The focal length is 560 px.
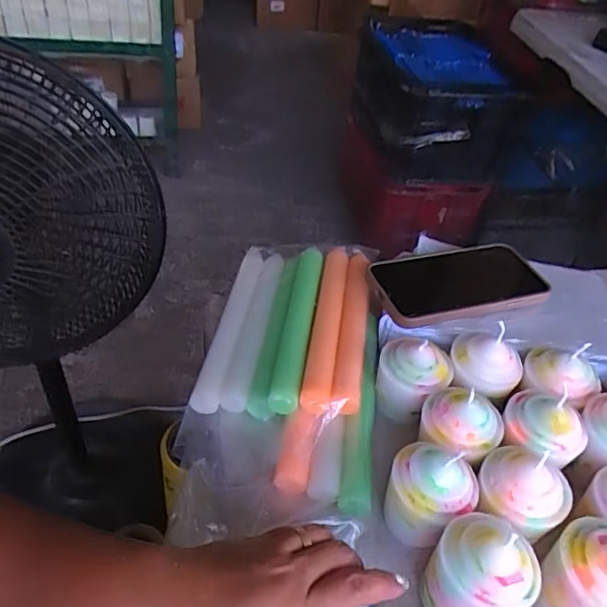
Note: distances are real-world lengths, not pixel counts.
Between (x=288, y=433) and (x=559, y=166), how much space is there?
52.56 inches

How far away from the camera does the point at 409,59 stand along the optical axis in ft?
5.26

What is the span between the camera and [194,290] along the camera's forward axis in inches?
65.89

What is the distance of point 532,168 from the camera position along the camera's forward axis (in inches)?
65.53

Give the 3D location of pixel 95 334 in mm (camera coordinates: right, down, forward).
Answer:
(-289, 42, 781)

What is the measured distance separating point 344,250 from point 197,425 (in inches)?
9.15

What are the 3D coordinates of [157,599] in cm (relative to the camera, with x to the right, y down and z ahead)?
(-7.5, 15.2, 28.9)

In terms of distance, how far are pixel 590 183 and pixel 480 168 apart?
11.55 inches

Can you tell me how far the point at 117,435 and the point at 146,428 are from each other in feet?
0.21

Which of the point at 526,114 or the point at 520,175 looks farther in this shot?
the point at 520,175

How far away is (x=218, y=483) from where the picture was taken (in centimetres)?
40.5

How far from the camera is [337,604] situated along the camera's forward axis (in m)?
0.30

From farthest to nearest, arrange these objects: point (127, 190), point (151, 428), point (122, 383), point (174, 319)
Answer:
point (174, 319)
point (122, 383)
point (151, 428)
point (127, 190)

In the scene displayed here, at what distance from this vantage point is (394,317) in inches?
18.86

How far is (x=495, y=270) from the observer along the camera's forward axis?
57.1cm

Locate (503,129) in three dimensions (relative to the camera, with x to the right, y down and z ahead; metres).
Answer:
(0.533, -0.465, 1.502)

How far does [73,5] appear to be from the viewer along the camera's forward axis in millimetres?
1667

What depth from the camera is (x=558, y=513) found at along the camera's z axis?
0.35 meters

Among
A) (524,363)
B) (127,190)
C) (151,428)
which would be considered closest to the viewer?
(524,363)

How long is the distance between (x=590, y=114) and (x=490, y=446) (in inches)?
53.52

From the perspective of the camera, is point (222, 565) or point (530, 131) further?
point (530, 131)

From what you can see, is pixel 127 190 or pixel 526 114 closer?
pixel 127 190

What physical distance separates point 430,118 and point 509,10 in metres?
0.44
